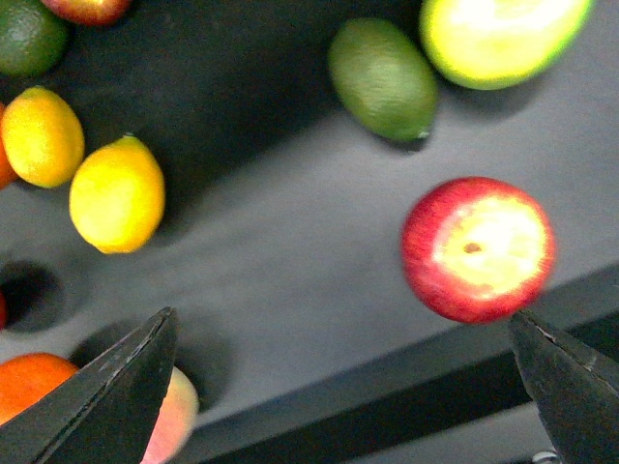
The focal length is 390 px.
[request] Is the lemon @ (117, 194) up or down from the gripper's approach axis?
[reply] down
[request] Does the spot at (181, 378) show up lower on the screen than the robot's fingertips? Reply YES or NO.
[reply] YES
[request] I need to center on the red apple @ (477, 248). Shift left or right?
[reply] right
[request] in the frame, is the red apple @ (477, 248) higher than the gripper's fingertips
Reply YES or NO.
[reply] YES
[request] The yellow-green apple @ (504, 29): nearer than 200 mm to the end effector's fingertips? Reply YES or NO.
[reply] YES
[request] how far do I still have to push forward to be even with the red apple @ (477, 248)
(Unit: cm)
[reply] 8.6 cm
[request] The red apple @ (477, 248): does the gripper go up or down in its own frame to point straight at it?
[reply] down
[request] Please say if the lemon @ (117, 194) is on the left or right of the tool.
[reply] left
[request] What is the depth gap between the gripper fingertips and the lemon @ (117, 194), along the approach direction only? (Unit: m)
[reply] 0.176 m
